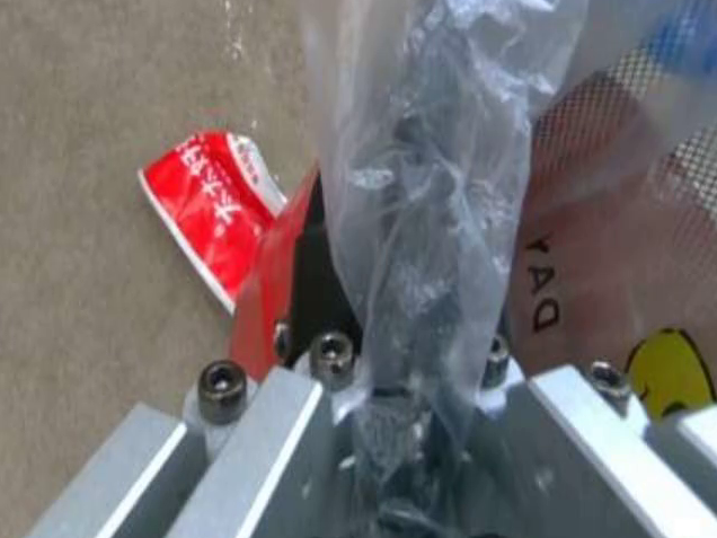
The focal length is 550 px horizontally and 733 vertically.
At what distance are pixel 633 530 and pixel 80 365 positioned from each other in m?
0.48

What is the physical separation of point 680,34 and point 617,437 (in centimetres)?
15.8

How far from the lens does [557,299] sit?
0.25 m

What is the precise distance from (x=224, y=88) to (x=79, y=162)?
15.4cm

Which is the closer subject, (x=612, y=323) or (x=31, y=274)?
(x=612, y=323)

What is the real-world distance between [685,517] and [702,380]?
0.17m

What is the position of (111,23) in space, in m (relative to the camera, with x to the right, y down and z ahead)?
(-0.253, -0.189, 0.536)

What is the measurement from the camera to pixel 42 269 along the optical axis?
1.533 feet

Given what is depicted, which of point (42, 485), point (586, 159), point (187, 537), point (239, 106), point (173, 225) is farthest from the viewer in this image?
point (239, 106)

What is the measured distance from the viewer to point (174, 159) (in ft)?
1.64

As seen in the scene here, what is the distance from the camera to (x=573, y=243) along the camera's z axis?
0.25 metres

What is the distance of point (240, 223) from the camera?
50.5 centimetres

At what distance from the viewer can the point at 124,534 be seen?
0.07 m

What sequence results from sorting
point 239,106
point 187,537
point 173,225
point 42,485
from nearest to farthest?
point 187,537, point 42,485, point 173,225, point 239,106

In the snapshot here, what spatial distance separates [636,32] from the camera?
199 mm

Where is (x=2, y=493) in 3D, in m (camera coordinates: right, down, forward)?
(-0.280, 0.133, 0.423)

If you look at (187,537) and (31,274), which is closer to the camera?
(187,537)

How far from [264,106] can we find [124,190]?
0.16 meters

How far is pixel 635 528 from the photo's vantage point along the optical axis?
0.07m

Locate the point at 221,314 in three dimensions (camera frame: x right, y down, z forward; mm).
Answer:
(-128, 31, 509)

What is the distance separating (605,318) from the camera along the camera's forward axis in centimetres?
24.0

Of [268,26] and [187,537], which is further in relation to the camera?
[268,26]
